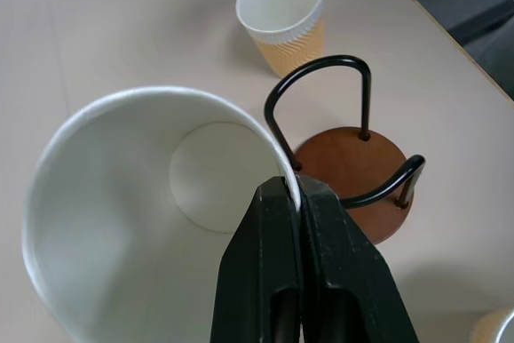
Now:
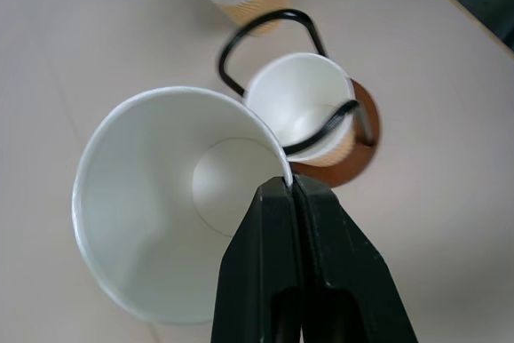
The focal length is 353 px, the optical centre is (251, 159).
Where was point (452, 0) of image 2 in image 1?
[489, 72]
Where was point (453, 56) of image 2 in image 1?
[490, 126]
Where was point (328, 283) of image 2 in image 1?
on the gripper
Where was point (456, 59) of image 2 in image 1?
[494, 130]
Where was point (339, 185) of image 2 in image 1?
hidden
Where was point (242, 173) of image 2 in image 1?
hidden
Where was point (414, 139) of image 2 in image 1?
[448, 206]
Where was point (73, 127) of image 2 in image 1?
hidden
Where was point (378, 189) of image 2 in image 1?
[408, 256]
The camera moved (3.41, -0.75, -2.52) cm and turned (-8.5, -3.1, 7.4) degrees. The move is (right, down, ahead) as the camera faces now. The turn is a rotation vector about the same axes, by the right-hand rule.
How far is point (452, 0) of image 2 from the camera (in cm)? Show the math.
In image 1: (489, 72)
Lens distortion: small
With the camera's turn undone = (489, 72) rotated by (8.5, 3.1, -7.4) degrees = (515, -26)
Disparity in x = 515 − 452 = 63 px
Pixels from centre = 515 − 251 = 264 px
Depth = (focal length × move right − pixels from centre × move ahead) ÷ disparity = (353 × 3.41 − 264 × (-2.52)) ÷ 63 = (1203.73 − (-665.28)) ÷ 63 = 1869.01 ÷ 63 = 29.7 cm
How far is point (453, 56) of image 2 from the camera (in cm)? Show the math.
In image 1: (490, 126)
Lens distortion: small
With the camera's turn undone = (490, 126) rotated by (8.5, 3.1, -7.4) degrees = (517, 35)
Disparity in x = 517 − 453 = 64 px
Pixels from centre = 517 − 251 = 266 px
Depth = (focal length × move right − pixels from centre × move ahead) ÷ disparity = (353 × 3.41 − 266 × (-2.52)) ÷ 64 = (1203.73 − (-670.32)) ÷ 64 = 1874.05 ÷ 64 = 29.3 cm
